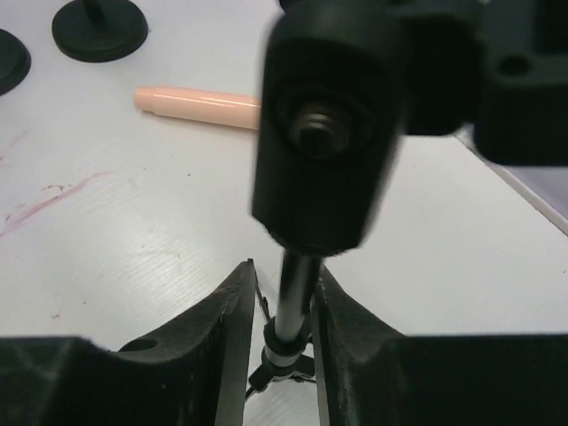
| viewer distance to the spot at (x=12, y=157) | 0.40 metres |
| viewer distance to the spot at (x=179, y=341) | 0.08 metres |
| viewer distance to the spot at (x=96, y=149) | 0.41 metres |
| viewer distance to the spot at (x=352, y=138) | 0.08 metres |
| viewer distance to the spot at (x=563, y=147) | 0.07 metres |
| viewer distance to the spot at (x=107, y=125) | 0.43 metres |
